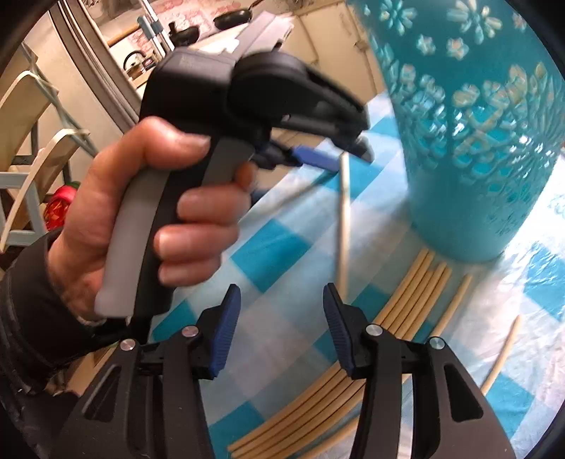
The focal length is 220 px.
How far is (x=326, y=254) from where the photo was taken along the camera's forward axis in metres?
0.158

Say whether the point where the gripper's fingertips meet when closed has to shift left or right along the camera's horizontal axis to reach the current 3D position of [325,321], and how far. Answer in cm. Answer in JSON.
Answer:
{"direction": "right", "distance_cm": 2.6}

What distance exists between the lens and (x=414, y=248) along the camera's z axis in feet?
0.435

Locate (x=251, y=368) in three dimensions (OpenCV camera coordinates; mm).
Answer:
(-20, 86, 122)

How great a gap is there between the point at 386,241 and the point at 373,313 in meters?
0.055

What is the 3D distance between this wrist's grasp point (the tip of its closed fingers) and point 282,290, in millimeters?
24

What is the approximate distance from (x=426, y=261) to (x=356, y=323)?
0.260 feet

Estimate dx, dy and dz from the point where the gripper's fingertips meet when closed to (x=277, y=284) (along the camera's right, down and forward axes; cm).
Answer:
(-0.5, -0.2, 2.9)

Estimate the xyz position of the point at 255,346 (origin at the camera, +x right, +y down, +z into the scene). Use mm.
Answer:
(-18, 74, 132)

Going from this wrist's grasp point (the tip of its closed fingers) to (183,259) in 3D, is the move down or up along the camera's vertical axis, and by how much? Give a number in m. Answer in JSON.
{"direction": "up", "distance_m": 0.027}

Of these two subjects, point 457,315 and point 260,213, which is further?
point 260,213

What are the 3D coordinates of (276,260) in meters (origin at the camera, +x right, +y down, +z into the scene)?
(-0.005, 0.019, 0.172)

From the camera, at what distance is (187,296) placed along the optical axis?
7.22 inches

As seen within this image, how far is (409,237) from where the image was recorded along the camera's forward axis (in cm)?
13.9

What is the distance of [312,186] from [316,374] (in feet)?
0.543

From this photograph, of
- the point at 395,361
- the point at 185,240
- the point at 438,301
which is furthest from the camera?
the point at 438,301

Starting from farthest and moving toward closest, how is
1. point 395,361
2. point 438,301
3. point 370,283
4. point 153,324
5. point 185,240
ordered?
point 153,324 → point 370,283 → point 438,301 → point 185,240 → point 395,361

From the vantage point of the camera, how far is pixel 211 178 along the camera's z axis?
0.092m

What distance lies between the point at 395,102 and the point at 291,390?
17.6 centimetres

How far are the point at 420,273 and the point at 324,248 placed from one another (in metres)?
0.073

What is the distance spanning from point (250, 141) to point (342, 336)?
97mm

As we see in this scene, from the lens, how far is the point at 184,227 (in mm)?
84

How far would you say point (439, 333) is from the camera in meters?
0.091

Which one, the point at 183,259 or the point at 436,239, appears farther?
the point at 436,239

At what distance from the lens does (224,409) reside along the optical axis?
0.106m

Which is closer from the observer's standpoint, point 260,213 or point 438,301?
point 438,301

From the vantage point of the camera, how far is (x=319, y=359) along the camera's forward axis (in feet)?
0.373
